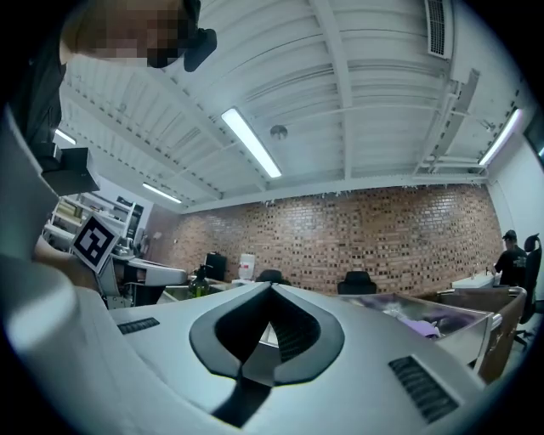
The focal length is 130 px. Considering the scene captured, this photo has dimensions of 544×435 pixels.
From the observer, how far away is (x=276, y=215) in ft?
10.369

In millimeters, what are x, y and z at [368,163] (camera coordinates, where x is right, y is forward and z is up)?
(2259, 2280, 1274)

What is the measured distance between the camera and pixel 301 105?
158.5 cm

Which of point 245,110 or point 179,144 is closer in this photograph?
point 245,110

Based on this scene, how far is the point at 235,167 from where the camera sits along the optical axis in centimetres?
319.5

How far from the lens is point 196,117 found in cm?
168.8

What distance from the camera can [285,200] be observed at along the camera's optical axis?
3.217 meters

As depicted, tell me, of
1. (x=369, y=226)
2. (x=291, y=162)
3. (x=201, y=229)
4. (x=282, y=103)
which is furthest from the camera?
(x=201, y=229)

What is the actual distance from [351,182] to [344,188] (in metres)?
0.227

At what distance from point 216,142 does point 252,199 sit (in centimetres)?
189.9

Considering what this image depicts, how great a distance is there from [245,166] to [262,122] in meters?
1.131

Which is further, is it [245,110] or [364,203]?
[364,203]

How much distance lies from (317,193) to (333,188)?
1.272 feet

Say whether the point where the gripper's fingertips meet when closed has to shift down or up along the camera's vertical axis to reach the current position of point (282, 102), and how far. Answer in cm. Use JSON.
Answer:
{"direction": "up", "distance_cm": 191.1}

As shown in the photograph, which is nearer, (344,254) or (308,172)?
(344,254)

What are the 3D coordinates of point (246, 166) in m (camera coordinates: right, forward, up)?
(-0.508, 2.915, 1.312)

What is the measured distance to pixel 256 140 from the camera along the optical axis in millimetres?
1729

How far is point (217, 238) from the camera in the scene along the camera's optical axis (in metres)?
3.930

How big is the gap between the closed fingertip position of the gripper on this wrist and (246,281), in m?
2.706

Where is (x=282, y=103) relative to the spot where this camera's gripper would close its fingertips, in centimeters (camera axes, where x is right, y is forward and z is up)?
(25.1, 148.8, 190.5)

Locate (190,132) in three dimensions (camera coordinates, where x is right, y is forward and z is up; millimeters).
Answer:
(-1647, 2199, 1913)

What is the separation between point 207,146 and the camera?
2.575 metres

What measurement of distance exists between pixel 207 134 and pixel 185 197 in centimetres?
406.7

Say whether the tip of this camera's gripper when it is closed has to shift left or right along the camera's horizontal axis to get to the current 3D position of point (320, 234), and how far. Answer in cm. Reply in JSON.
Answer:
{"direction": "right", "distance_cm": 107.6}

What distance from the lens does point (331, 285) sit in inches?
78.90

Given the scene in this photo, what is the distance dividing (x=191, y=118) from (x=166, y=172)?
2847mm

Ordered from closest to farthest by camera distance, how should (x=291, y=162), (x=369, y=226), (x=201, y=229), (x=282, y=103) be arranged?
(x=282, y=103) → (x=369, y=226) → (x=291, y=162) → (x=201, y=229)
